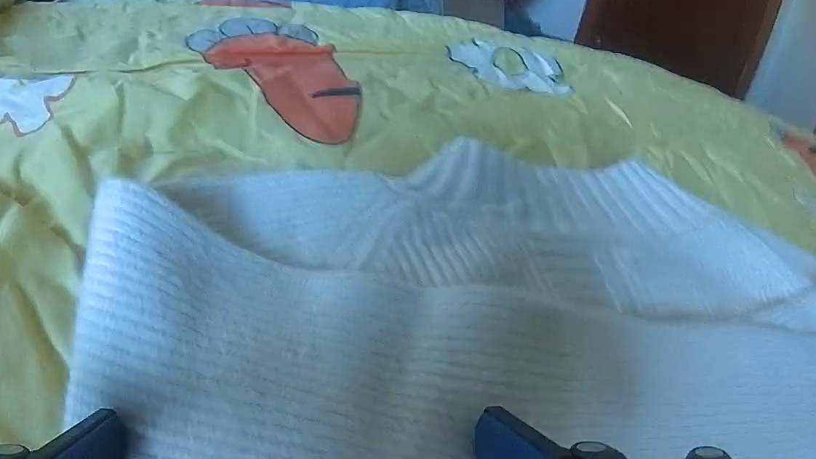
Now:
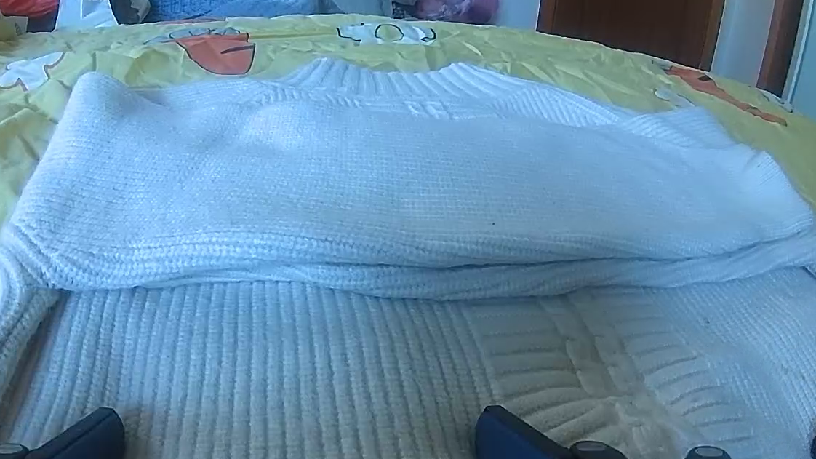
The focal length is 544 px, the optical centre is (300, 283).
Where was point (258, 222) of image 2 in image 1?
out of view
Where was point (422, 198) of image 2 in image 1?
out of view
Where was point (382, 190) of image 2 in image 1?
out of view
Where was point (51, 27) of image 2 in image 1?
out of view
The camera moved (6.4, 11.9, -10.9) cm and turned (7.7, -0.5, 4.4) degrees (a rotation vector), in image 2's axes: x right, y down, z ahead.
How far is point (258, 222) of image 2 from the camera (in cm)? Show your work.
Same point in image 1: out of view, so can't triangulate
Estimated depth ≈ 19.2 cm
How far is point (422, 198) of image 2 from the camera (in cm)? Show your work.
Same point in image 1: out of view, so can't triangulate
Estimated depth ≈ 21.2 cm
